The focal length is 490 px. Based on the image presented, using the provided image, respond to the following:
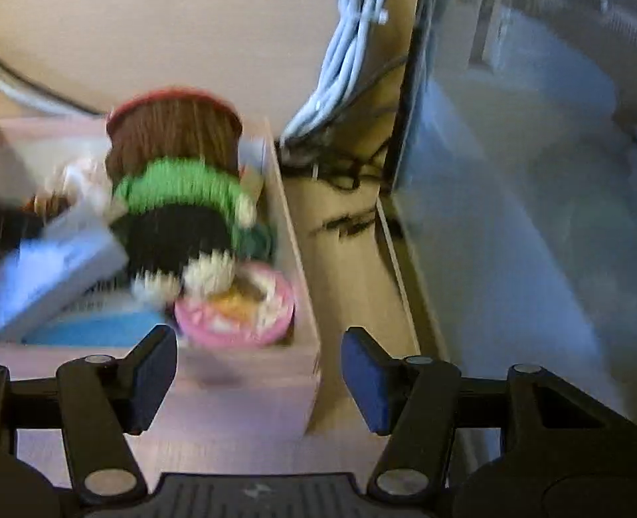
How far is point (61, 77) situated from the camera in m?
0.341

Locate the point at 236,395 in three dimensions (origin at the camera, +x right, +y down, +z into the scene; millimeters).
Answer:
(-31, 54, 190)

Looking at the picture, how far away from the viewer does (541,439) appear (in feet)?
0.224

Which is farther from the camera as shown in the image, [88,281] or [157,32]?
[157,32]

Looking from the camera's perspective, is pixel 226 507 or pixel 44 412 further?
pixel 44 412

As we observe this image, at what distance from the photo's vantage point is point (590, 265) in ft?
0.444

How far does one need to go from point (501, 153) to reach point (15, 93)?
0.354 metres

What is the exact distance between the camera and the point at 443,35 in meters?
0.250

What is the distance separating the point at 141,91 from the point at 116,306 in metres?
0.215

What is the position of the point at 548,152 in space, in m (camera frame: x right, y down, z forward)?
(0.082, -0.036, 0.159)

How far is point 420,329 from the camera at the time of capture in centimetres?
25.7

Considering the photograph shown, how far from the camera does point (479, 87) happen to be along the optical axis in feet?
0.688

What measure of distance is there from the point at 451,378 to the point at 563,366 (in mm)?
74

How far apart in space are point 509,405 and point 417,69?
9.46 inches

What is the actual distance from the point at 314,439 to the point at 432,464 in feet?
0.563

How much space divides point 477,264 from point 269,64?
23.4 cm

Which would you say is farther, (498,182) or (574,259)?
(498,182)

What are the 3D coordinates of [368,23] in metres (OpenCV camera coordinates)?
(0.036, -0.156, 0.306)

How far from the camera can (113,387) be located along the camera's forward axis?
9.2 centimetres

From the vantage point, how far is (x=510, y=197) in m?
0.186

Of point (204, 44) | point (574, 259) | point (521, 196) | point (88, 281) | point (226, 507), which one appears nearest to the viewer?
point (226, 507)

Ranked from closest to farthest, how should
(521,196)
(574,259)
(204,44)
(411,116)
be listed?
1. (574,259)
2. (521,196)
3. (411,116)
4. (204,44)

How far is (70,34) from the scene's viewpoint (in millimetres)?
320
